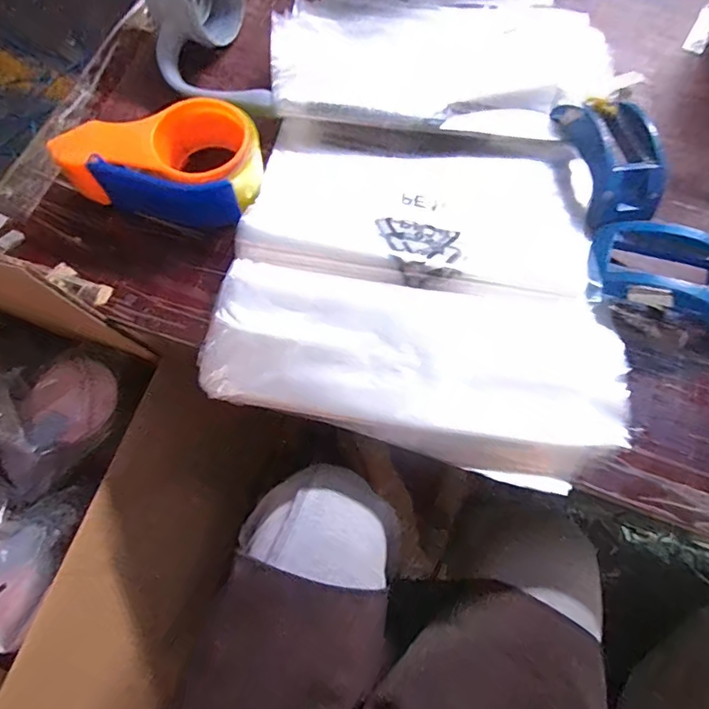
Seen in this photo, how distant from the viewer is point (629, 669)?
0.923 meters

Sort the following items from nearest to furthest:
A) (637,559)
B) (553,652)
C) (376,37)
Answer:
(553,652) → (376,37) → (637,559)

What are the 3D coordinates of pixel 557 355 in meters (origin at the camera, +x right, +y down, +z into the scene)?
(0.160, -0.001, 0.378)

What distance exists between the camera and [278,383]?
1.252 feet

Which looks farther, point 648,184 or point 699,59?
point 699,59

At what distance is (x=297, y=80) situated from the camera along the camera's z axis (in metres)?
0.428

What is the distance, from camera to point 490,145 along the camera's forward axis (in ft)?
1.461

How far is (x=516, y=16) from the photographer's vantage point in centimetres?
49.8

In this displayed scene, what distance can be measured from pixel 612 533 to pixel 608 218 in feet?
2.507

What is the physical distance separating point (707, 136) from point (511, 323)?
311 millimetres

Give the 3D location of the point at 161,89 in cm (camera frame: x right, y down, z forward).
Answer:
(-21.3, -29.5, 51.0)

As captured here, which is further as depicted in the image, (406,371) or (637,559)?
(637,559)

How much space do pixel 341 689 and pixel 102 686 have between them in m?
0.312

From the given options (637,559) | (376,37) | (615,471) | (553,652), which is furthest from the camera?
(637,559)

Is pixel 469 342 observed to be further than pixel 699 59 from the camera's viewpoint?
No

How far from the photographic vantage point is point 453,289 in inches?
15.27

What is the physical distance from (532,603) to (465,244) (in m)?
0.306

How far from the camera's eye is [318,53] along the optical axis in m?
0.454

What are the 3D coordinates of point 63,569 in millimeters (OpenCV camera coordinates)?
(-266, 194, 464)

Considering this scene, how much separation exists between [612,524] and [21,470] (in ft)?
3.202

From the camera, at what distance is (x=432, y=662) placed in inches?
16.62

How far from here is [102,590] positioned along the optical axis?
51.0 centimetres

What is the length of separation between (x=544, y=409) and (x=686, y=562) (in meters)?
0.827
